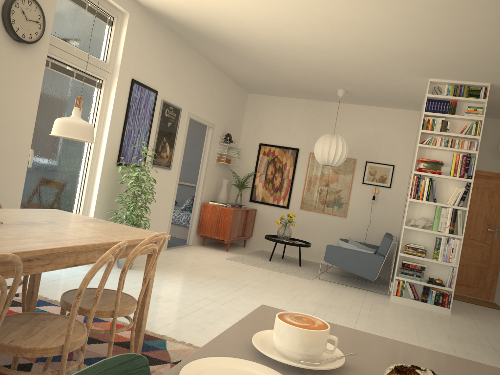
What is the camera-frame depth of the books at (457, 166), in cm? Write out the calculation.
Opposite edges: (458, 153), (454, 176)
Real size parallel to the image plane ≈ 29.9 cm
Apparent size = √((458 − 454)² + (176 − 153)²) = 23 px
Focal length ≈ 430 px
Distance = focal length × real size / apparent size = 430 × 29.9 / 23 = 559.0 cm
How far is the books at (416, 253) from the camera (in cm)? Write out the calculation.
Opposite edges: (404, 252), (425, 254)
Real size parallel to the image plane ≈ 28.3 cm
Apparent size = √((425 − 404)² + (254 − 252)²) = 21 px
Distance = focal length × real size / apparent size = 430 × 28.3 / 21 = 579.5 cm
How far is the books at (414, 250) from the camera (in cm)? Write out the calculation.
Opposite edges: (405, 249), (426, 252)
Real size parallel to the image plane ≈ 27.3 cm
Apparent size = √((426 − 405)² + (252 − 249)²) = 21 px
Distance = focal length × real size / apparent size = 430 × 27.3 / 21 = 559.0 cm
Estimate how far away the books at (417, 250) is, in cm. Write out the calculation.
Opposite edges: (405, 248), (426, 252)
Real size parallel to the image plane ≈ 27.2 cm
Apparent size = √((426 − 405)² + (252 − 248)²) = 21 px
Distance = focal length × real size / apparent size = 430 × 27.2 / 21 = 557.0 cm
